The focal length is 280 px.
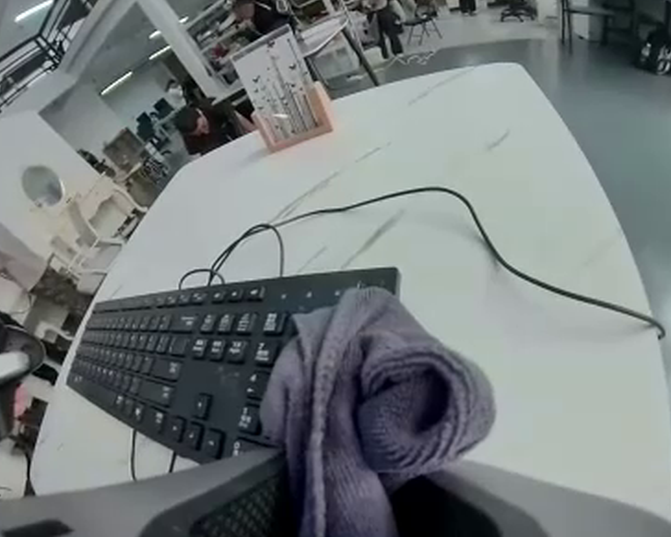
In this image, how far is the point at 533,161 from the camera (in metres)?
0.19

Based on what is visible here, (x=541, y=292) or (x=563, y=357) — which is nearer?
(x=563, y=357)

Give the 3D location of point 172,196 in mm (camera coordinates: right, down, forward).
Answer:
(-328, -153, 524)

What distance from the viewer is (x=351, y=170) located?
0.28 m

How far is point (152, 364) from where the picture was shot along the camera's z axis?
199mm

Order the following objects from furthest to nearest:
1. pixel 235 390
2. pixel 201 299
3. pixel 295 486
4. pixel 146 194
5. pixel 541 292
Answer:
1. pixel 146 194
2. pixel 201 299
3. pixel 235 390
4. pixel 541 292
5. pixel 295 486

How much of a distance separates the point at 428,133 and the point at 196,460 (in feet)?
1.11

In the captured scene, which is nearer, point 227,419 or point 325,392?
point 325,392

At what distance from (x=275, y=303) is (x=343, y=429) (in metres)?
0.10

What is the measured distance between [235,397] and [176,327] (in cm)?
9.9

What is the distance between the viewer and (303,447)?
0.08 metres

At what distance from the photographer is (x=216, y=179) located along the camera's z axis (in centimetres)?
44.8

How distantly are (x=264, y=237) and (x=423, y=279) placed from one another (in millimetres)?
164

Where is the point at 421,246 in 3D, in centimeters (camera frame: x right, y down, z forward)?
(5.7, -1.6, 18.3)

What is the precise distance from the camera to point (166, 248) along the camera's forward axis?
37.5 cm

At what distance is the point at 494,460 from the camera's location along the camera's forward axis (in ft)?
0.30

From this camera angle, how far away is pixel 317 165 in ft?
1.04

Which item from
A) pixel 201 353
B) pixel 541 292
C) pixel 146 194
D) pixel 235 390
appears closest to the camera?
pixel 541 292

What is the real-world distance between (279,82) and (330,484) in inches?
16.53

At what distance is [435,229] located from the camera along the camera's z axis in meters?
0.19

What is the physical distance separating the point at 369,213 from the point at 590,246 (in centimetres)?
15.9

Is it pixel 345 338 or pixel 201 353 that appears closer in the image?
pixel 345 338

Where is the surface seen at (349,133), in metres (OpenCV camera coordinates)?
(0.016, -0.169, 0.338)
